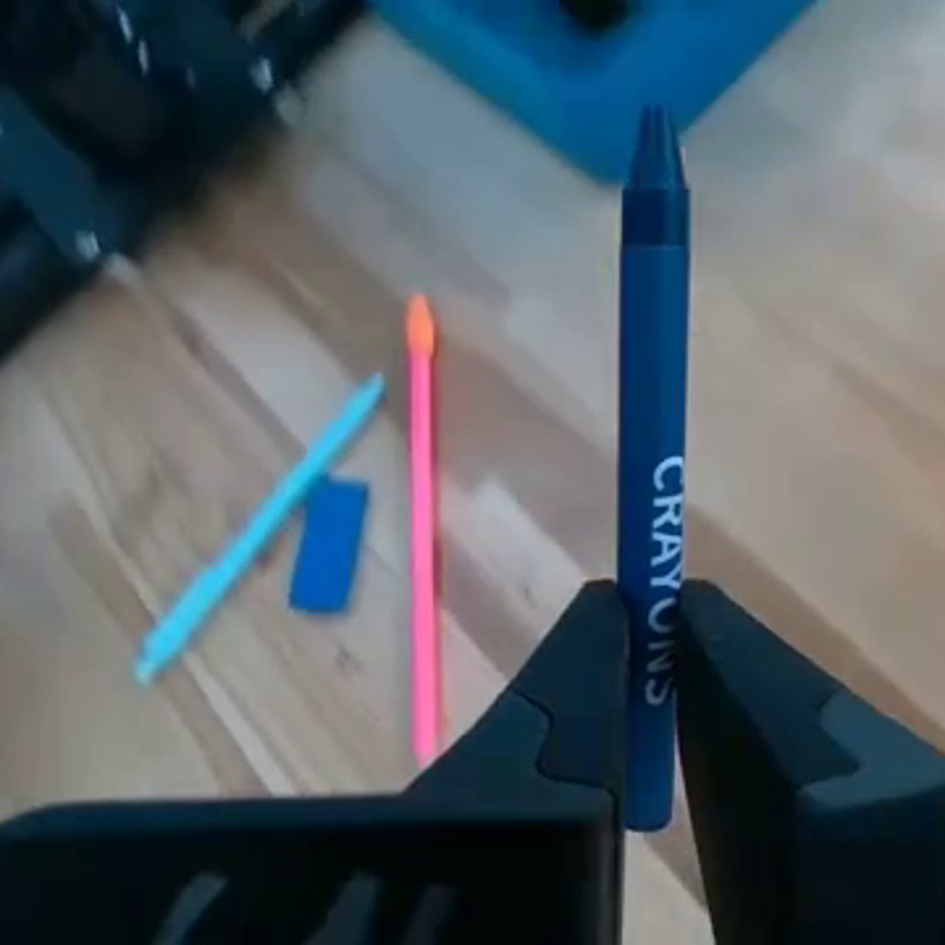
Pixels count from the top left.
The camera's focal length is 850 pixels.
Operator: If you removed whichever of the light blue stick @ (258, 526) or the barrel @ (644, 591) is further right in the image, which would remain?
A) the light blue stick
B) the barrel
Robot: A) the light blue stick
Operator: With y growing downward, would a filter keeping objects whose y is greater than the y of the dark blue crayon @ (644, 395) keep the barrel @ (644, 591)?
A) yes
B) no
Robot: A) yes
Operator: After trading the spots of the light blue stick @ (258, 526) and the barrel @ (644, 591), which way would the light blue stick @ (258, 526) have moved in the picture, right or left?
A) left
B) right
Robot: B) right
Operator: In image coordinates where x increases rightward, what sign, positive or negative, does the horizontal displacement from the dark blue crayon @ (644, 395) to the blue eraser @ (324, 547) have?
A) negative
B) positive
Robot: A) negative
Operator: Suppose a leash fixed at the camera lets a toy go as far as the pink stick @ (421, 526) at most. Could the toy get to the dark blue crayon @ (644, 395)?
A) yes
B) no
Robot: A) yes
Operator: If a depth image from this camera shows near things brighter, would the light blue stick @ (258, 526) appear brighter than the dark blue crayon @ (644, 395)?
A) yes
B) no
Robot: B) no
